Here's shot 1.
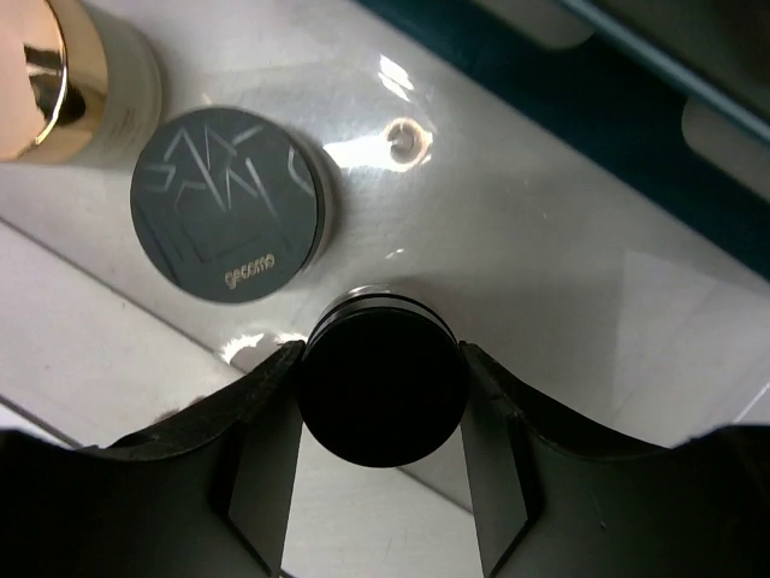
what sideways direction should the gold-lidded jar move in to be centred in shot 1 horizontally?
Right
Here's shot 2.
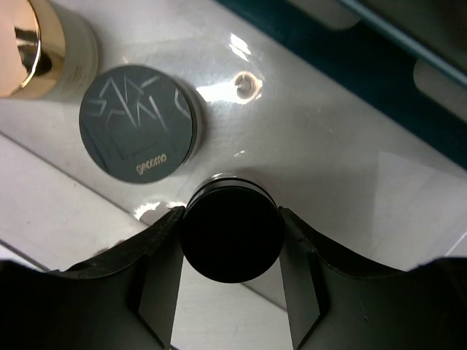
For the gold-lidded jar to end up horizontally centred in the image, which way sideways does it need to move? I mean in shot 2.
Right
